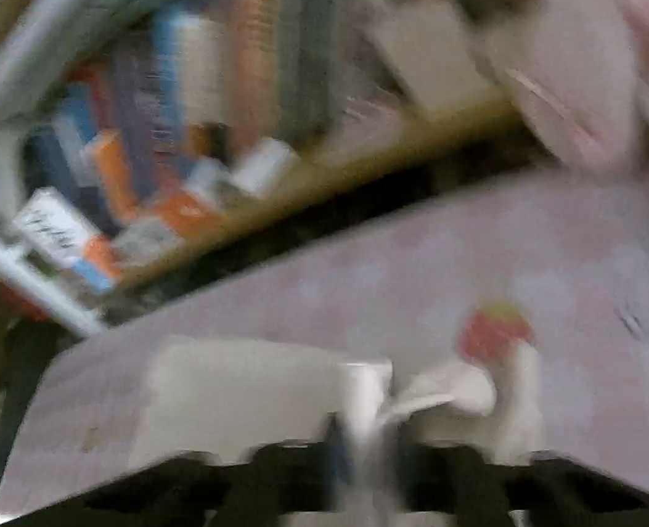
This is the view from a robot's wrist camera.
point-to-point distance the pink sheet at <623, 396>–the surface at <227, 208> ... 345 millimetres
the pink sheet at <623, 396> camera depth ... 142 millimetres
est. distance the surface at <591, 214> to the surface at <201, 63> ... 319 millimetres
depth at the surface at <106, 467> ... 349 millimetres
